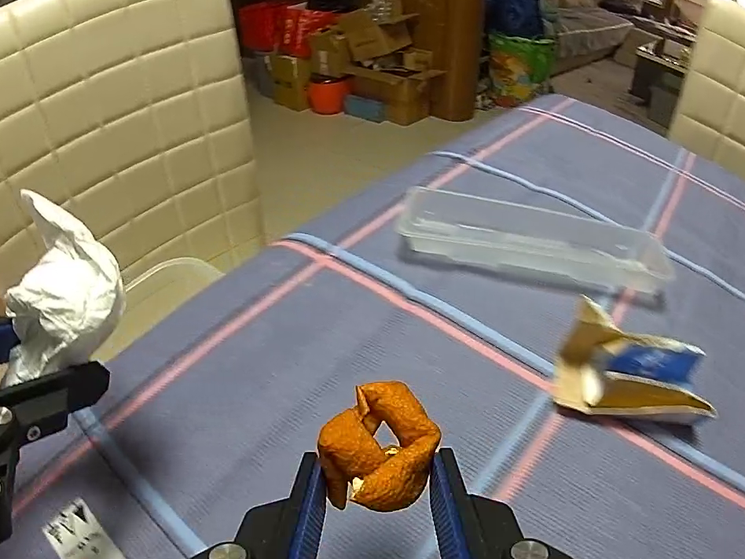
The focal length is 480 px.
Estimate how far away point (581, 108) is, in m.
0.482
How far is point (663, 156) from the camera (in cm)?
41.6
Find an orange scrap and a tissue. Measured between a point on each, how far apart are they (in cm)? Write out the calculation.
Orange scrap: at (366, 472), depth ≈ 11.1 cm
Tissue: at (69, 302), depth ≈ 13.1 cm
Offset in the image plane ≈ 10.5 cm
Depth offset = 13.1 - 11.1 = 2.0 cm
Total distance = √(offset in the image plane² + depth offset²) = √(10.5² + 2.0²) = 10.7 cm
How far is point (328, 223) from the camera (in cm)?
31.5
